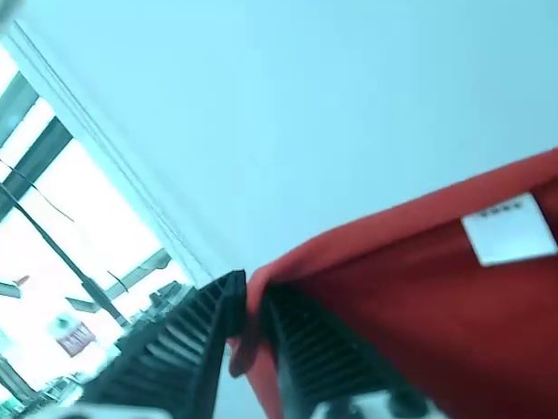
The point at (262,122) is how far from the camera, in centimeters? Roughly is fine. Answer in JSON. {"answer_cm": 51}
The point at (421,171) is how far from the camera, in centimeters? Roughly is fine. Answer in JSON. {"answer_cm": 48}
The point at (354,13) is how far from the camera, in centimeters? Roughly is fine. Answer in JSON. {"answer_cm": 45}
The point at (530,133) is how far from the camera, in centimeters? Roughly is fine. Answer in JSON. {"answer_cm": 44}
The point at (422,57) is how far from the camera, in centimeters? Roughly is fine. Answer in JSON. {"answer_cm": 45}
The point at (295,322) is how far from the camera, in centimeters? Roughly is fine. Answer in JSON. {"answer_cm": 10}
